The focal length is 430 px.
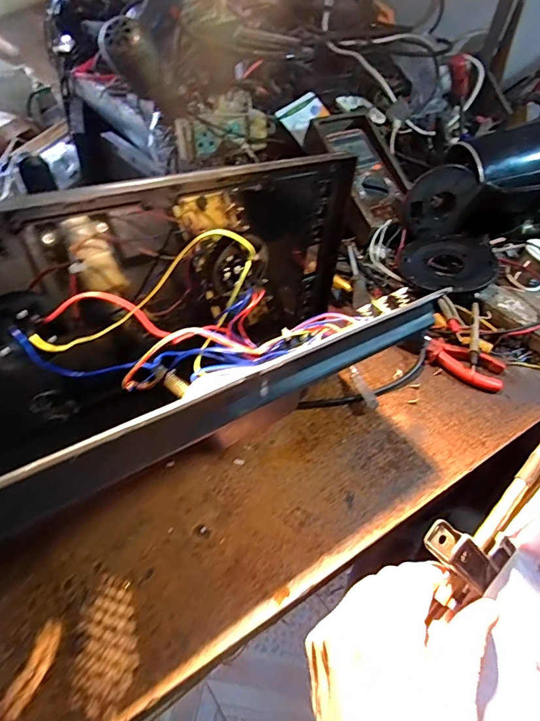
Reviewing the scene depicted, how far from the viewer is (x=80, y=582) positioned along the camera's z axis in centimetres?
29.5

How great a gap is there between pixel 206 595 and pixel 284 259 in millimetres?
429

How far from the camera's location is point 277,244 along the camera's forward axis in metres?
0.589

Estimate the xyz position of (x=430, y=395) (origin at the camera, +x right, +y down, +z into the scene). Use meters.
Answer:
(0.175, 0.037, 0.465)

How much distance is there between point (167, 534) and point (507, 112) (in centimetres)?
104.4

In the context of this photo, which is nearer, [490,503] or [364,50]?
[490,503]

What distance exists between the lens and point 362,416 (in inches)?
16.87

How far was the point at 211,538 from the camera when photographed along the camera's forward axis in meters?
0.325

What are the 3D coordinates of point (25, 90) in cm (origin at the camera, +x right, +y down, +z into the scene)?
(-118.6, -131.0, 213.4)

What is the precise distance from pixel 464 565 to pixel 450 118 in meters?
0.911

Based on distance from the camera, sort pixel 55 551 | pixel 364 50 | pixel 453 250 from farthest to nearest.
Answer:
1. pixel 364 50
2. pixel 453 250
3. pixel 55 551

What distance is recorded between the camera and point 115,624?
0.279m

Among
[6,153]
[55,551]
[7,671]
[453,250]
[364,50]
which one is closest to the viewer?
[7,671]

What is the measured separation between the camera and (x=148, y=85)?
53.7 centimetres

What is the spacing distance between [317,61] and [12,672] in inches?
43.72

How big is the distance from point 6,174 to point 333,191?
192.9 centimetres

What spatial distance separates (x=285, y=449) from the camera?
389 mm

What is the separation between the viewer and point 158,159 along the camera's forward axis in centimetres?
97.5

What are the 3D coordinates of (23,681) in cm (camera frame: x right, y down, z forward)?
(-14.0, 18.2, 25.4)

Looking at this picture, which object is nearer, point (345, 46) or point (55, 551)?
point (55, 551)

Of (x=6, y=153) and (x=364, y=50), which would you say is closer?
(x=364, y=50)

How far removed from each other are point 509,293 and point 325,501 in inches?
16.44

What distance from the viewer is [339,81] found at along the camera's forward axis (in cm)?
92.0
